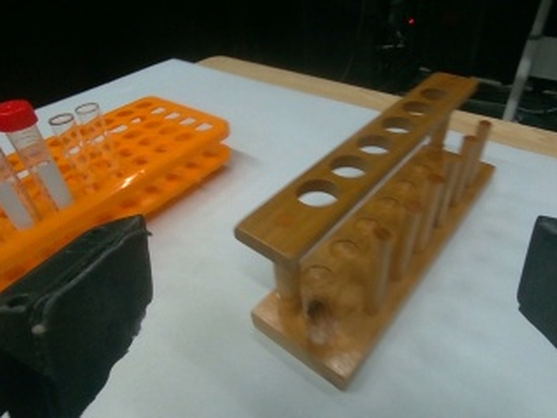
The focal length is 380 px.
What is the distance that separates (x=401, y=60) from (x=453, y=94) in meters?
1.784

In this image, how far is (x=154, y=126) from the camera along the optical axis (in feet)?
1.195

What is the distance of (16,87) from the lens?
0.981 metres

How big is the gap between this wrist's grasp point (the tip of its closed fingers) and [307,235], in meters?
0.060

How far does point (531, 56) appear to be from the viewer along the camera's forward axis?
4.530ft

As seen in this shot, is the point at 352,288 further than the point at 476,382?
Yes

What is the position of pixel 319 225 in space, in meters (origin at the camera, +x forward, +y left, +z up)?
(0.176, -0.019, -0.008)

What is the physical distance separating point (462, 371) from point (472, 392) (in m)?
0.011

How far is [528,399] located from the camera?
18.7 cm

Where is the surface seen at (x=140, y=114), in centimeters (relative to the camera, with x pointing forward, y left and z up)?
(37.6, 13.5, 9.3)

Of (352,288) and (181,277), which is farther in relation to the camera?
(181,277)

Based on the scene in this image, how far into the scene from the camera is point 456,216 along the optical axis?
274 mm

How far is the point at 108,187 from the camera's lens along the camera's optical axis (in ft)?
0.923

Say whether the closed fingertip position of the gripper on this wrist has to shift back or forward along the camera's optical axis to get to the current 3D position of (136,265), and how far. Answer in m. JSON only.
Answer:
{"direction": "back", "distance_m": 0.030}

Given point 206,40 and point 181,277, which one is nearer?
point 181,277

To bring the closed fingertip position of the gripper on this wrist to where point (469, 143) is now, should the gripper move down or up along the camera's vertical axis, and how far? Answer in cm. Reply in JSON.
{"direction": "up", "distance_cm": 5.0}

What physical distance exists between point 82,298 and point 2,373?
14 millimetres

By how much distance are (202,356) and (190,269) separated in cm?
7.2

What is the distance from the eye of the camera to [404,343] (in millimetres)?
217

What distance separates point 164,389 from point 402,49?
1965 mm

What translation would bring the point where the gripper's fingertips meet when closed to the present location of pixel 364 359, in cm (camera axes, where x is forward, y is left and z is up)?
(9.2, -3.3, -7.6)

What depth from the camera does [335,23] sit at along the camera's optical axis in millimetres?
1482

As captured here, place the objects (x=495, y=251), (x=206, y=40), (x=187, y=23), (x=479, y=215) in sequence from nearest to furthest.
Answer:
(x=495, y=251)
(x=479, y=215)
(x=187, y=23)
(x=206, y=40)

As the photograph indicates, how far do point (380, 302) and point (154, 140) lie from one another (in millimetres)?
238

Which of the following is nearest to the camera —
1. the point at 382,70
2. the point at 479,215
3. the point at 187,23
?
the point at 479,215

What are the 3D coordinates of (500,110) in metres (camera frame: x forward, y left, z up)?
(1.736, -1.052, 0.466)

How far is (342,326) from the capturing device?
0.213 meters
